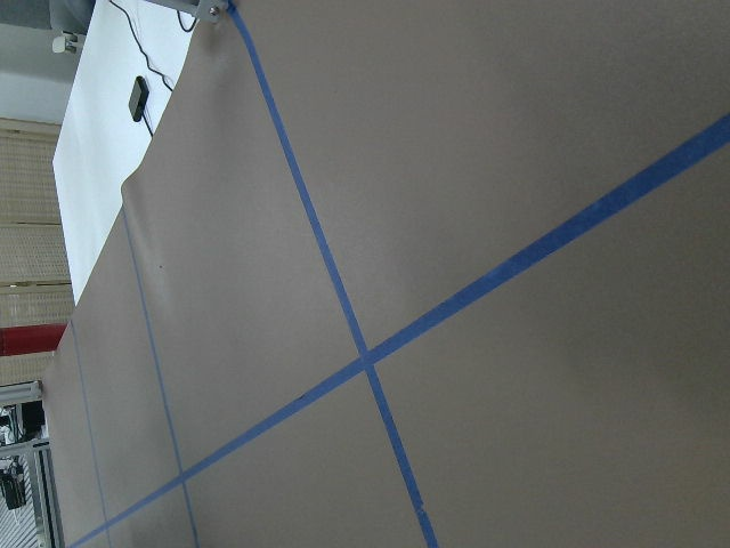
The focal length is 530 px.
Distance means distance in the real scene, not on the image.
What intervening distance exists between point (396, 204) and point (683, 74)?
176 mm

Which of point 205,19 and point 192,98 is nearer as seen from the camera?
point 205,19

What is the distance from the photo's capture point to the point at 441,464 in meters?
0.327

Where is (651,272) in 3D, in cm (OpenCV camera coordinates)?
(12.6, 0.0, 23.1)

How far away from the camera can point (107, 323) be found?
2.816 ft

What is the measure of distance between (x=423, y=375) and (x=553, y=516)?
0.107 meters

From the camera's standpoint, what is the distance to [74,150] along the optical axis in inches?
54.13

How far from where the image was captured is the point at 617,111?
239mm

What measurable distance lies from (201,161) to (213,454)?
1.047ft

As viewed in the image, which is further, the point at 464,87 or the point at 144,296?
the point at 144,296

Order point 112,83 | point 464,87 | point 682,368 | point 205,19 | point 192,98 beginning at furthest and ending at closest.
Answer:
point 112,83
point 192,98
point 205,19
point 464,87
point 682,368

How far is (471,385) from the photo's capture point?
30.7cm

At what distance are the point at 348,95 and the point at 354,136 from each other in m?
0.031

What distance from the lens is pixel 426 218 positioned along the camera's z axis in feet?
1.080

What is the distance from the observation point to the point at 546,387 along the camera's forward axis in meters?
0.272

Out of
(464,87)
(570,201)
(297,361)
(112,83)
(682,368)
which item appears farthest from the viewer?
(112,83)

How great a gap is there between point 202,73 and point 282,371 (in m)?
0.326

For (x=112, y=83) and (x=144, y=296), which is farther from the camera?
(x=112, y=83)

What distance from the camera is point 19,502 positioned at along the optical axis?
1831 mm

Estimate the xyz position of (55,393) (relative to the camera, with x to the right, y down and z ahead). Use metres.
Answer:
(-0.702, 0.274, 1.189)

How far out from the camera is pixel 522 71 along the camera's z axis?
0.902ft

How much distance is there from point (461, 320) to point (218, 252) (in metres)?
0.319

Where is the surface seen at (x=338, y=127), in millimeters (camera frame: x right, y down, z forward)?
(-20, -108, 391)
